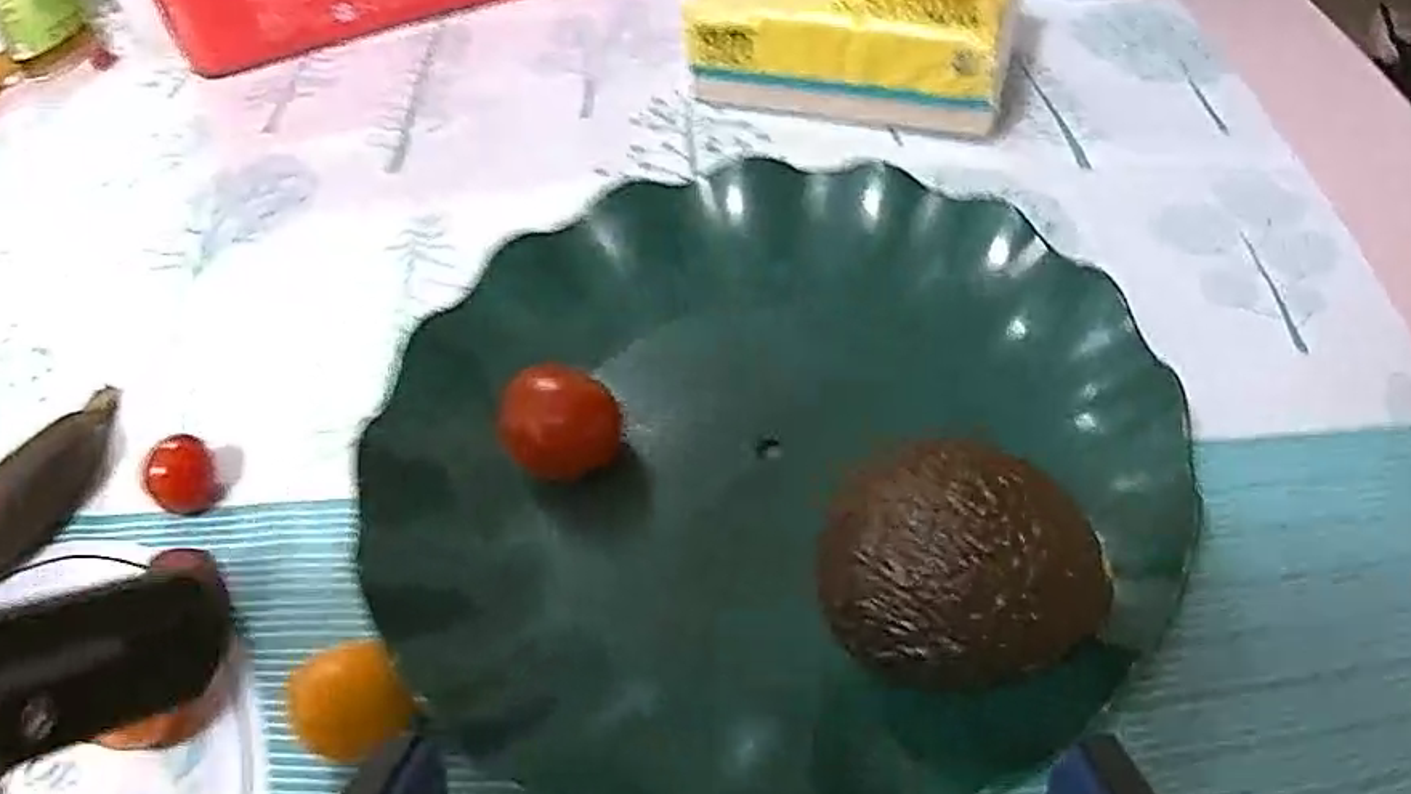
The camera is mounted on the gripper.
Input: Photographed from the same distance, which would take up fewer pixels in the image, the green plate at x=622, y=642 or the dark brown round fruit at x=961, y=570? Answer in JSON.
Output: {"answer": "the dark brown round fruit"}
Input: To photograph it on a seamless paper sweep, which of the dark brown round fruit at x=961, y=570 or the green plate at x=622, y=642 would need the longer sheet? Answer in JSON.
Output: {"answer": "the green plate"}
